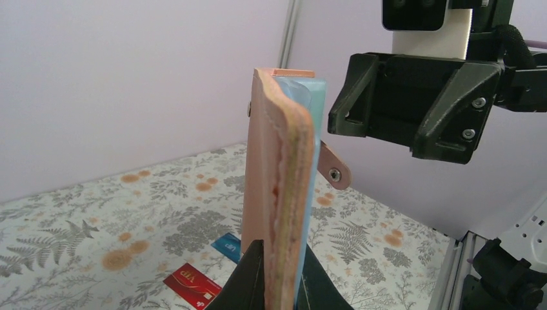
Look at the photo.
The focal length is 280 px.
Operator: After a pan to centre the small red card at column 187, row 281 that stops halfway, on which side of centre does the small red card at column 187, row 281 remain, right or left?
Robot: left
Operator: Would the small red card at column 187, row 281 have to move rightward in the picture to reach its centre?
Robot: yes
